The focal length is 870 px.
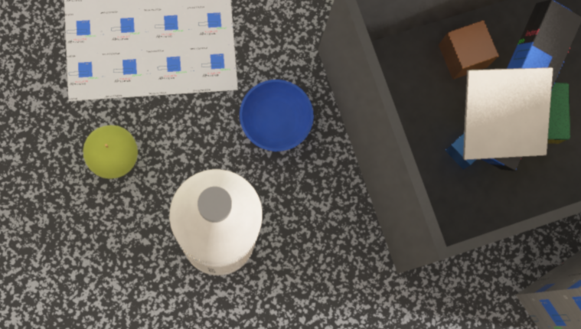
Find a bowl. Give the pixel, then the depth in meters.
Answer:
[276, 115], 1.085 meters

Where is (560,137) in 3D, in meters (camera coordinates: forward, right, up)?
(1.030, 0.321, 0.032)

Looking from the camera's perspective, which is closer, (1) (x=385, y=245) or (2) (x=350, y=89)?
(2) (x=350, y=89)

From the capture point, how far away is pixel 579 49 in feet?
3.709

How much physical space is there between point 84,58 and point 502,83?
51.0 cm

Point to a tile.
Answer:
(507, 112)

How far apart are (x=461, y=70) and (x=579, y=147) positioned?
18.7 centimetres

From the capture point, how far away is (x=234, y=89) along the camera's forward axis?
1091 mm

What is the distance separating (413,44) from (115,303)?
494mm

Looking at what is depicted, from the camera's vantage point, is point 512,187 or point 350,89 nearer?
point 350,89

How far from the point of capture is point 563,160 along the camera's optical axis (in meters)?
1.101

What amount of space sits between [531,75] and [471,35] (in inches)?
4.87

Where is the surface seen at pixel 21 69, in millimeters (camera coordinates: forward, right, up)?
(1077, -334, 119)

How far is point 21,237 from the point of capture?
1039 mm

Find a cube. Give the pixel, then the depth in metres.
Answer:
(468, 49), 1.068 metres

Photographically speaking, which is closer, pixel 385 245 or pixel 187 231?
pixel 187 231

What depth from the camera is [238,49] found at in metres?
1.101

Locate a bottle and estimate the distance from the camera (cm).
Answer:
[216, 220], 74.9 cm

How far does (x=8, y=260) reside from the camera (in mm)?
1033

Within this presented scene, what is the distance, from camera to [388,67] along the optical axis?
110.8cm

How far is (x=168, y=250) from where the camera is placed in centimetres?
104.8
